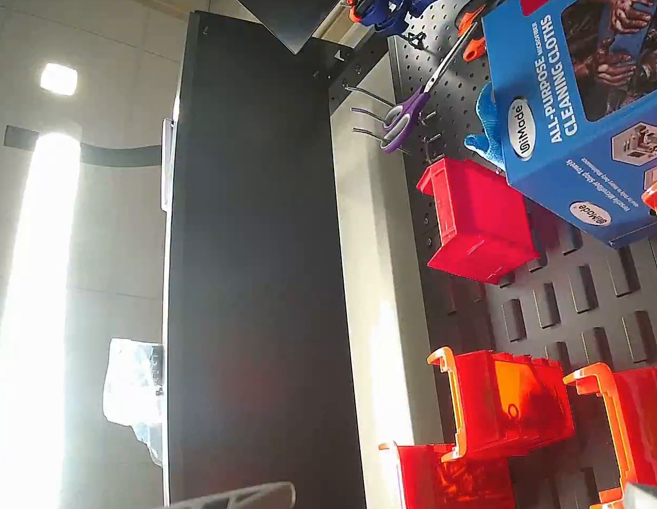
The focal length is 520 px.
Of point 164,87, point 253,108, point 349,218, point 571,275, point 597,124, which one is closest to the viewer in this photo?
point 597,124

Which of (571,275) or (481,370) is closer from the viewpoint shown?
(481,370)

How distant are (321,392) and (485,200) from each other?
1.338ft

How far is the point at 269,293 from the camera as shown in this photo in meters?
0.84

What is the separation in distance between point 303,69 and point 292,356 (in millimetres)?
614

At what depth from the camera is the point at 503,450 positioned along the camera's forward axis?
0.46 metres

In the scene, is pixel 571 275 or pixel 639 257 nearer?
pixel 639 257

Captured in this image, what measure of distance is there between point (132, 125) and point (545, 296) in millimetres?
2090

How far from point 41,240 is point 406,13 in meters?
0.68

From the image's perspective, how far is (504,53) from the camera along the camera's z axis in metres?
0.43

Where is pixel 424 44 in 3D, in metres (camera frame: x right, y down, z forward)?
(0.157, -0.365, 0.918)

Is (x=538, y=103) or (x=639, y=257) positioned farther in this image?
(x=639, y=257)

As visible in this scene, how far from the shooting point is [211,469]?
0.67 metres

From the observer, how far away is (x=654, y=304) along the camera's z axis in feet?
1.48

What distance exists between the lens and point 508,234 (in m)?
0.57

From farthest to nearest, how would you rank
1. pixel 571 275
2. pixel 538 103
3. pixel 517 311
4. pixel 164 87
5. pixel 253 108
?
pixel 164 87 > pixel 253 108 > pixel 517 311 > pixel 571 275 > pixel 538 103

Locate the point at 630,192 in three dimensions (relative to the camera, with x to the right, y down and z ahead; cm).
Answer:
(23.6, -5.7, 38.4)

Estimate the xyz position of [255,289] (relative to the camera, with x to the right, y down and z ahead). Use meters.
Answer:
(-0.114, 0.050, 0.831)

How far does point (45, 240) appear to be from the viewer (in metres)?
0.89

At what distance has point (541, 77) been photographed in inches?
15.24

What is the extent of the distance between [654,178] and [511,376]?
0.707 feet

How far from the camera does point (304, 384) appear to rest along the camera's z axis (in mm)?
798

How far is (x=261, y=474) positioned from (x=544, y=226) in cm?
49.6
